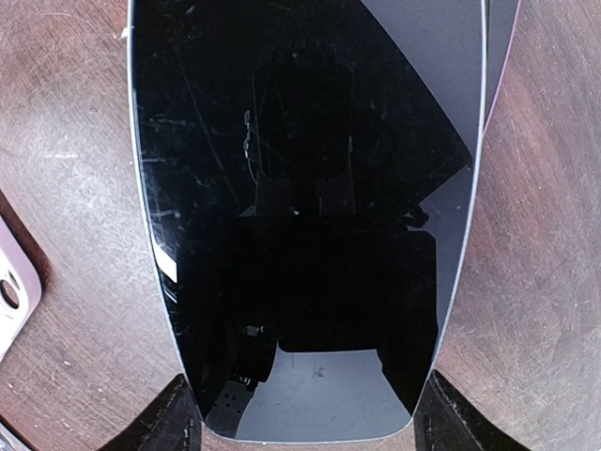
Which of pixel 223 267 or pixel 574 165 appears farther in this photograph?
pixel 574 165

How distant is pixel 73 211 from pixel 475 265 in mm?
147

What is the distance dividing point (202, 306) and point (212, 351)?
0.045ft

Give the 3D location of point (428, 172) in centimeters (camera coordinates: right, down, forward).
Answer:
(2.6, -1.1, 6.4)

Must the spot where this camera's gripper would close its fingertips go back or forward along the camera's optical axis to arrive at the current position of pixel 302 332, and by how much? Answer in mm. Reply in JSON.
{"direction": "back", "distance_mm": 18}

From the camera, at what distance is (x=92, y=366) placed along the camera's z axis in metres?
0.119

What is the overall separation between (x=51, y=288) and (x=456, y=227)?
0.152 metres

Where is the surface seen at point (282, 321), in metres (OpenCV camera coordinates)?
(-0.005, 0.023, 0.073)

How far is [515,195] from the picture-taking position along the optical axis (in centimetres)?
9.4

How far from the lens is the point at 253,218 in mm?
66

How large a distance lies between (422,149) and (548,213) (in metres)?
0.077

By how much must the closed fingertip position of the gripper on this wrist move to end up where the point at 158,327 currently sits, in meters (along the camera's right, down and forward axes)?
(-0.058, -0.014, 0.018)

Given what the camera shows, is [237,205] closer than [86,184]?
Yes

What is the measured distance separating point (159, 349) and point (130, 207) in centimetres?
6.0

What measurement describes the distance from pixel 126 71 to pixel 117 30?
1.5 centimetres

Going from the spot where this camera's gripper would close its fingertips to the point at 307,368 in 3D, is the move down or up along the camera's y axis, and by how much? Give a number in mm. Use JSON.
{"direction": "up", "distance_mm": 17}

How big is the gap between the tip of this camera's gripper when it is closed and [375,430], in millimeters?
25

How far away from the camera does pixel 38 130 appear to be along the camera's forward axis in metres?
0.084

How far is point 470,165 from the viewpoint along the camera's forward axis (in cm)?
6.3

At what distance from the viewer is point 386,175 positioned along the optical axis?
0.209 ft

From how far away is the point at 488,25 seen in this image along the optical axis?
77mm

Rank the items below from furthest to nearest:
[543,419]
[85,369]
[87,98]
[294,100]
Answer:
[543,419] > [85,369] > [87,98] > [294,100]

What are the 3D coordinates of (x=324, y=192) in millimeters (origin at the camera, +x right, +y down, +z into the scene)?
(4, -6, 64)

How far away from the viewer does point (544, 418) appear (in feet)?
0.465

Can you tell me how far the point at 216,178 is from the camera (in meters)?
0.063

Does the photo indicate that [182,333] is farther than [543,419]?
No

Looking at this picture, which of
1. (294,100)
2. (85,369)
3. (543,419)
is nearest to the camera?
(294,100)
